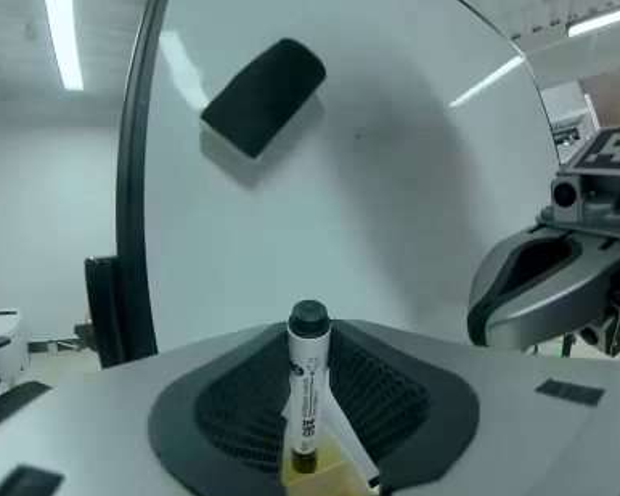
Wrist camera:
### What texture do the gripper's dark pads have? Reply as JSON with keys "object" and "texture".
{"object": "gripper pads", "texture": "grid-like"}

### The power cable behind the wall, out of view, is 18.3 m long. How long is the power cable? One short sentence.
The power cable is 18.3 m long.

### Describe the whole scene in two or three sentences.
A gripper with dark, textured finger pads is seen close up, with a marker upright between them. Behind it is a large whiteboard with a dark eraser on its surface. Another grey robotic device is at the right, and bright strip lights are on the ceiling.

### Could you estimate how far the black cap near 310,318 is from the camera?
About 106 mm.

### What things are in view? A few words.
Marker, whiteboard, eraser, gripper fingers, another robot arm, ceiling lights

